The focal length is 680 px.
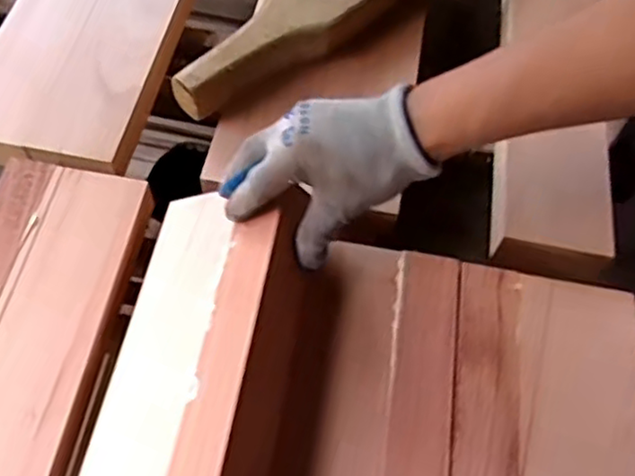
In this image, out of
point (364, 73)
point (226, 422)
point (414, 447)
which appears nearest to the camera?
point (226, 422)

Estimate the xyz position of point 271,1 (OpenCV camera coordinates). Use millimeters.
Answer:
(-45, -235, 648)

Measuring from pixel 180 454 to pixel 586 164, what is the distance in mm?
420

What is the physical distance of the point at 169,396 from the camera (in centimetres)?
56.2

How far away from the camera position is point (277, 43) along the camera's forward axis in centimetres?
62.9

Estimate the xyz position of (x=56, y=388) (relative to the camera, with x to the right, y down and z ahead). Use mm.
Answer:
(-208, 118, 536)

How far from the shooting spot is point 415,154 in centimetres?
46.8

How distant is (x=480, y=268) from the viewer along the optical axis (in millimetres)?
582

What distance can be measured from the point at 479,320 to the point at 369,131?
0.625ft

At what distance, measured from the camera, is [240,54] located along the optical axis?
2.031ft

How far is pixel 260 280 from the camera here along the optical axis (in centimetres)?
49.0

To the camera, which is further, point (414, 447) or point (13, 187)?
point (13, 187)

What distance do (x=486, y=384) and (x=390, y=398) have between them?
0.240ft

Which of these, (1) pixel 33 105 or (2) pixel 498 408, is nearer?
(2) pixel 498 408

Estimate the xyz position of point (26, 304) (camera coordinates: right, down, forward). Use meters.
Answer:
(-0.238, 0.054, 0.542)

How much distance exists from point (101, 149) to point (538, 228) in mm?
398

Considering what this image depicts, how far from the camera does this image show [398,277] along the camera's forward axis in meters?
0.577

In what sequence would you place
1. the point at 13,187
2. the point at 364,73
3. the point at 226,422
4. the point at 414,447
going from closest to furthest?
the point at 226,422 < the point at 414,447 < the point at 13,187 < the point at 364,73

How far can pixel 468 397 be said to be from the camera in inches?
21.17

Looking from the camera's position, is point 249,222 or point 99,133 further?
point 99,133

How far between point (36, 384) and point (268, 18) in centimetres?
38.8

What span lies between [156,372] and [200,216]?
13.2 cm

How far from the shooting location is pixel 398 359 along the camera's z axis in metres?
0.548
